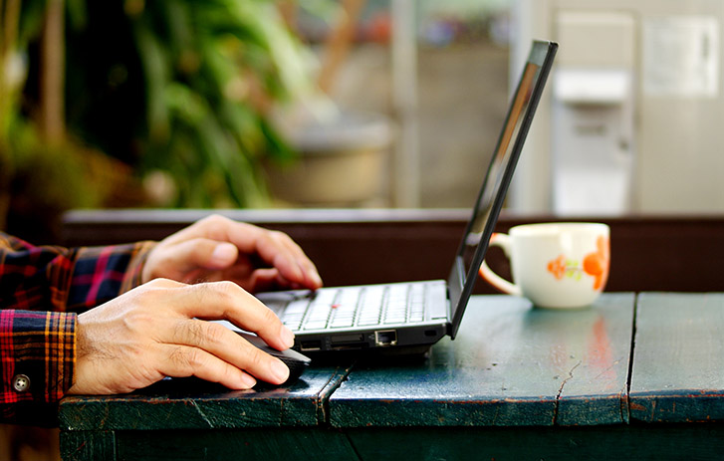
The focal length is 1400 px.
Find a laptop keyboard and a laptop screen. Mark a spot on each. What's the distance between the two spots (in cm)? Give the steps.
Laptop keyboard: at (364, 307), depth ≈ 96.4 cm
Laptop screen: at (498, 178), depth ≈ 101.6 cm
Offset in the image plane ≈ 13.3 cm
Depth offset = 101.6 - 96.4 = 5.2 cm
Straight-line distance = √(offset in the image plane² + depth offset²) = √(13.3² + 5.2²) = 14.3 cm
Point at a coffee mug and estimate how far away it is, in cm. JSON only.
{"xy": [554, 263], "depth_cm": 103.7}
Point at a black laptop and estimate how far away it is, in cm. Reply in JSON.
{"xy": [427, 298], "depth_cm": 99.0}
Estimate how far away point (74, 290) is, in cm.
109.5
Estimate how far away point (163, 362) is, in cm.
83.6
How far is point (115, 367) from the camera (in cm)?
83.7
